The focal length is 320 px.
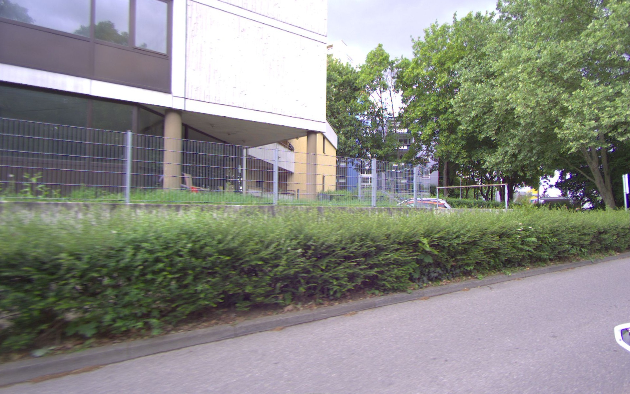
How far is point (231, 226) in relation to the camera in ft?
12.8

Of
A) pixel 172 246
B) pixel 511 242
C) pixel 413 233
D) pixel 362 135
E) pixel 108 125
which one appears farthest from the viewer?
pixel 362 135

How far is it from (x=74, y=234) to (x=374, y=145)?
3723cm

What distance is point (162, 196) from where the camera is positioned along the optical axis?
5930 millimetres

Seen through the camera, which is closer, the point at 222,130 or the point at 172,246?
the point at 172,246

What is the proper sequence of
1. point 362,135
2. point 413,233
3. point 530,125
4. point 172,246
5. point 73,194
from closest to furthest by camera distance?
point 172,246, point 413,233, point 73,194, point 530,125, point 362,135

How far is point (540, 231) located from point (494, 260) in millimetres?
1659

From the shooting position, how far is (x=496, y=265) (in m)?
6.65

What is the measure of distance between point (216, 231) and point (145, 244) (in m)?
0.73

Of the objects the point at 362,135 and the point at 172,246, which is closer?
the point at 172,246

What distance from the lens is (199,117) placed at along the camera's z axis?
906 centimetres

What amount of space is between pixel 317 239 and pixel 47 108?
8.72 metres

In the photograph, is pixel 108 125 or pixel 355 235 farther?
pixel 108 125

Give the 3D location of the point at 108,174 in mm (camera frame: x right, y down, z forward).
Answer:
(-4884, -568, 7550)

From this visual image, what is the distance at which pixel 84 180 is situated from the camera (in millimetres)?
7331

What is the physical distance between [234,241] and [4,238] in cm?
205

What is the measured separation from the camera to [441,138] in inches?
1249

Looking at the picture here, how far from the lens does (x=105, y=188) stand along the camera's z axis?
7521mm

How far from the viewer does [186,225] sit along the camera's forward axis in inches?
138

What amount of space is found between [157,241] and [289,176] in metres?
18.2

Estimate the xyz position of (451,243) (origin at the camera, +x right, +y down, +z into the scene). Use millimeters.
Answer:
(2277, 719, 5483)

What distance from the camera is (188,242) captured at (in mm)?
3410

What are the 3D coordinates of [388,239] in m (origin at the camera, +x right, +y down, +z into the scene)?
(1.07, 0.58, 4.88)
